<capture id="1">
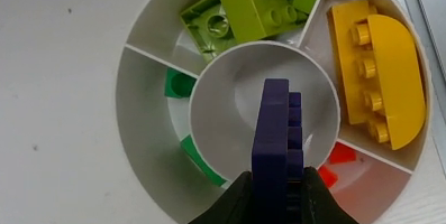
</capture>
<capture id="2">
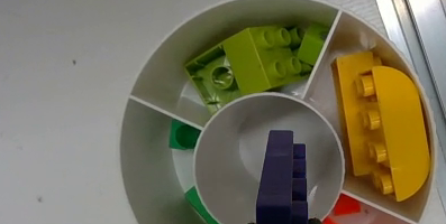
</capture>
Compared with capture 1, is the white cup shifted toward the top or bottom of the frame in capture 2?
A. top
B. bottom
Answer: B.
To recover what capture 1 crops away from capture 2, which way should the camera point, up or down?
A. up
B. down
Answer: A.
